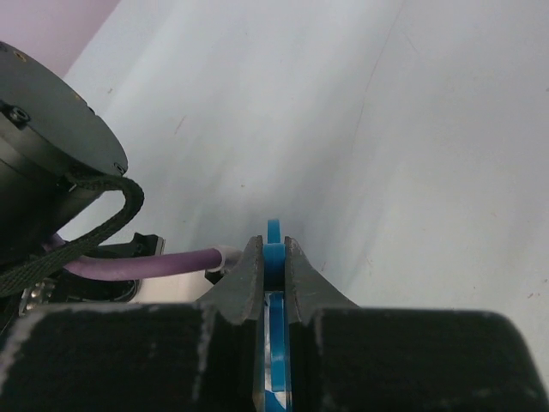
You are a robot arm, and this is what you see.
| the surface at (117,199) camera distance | 39.3 cm. |
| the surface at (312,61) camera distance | 38.2 cm. |
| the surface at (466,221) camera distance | 27.4 cm. |
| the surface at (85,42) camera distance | 56.3 cm. |
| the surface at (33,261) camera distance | 12.2 cm. |
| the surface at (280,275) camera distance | 10.0 cm. |
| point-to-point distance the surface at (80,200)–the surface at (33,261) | 3.3 cm. |
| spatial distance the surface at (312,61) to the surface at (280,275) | 33.9 cm. |
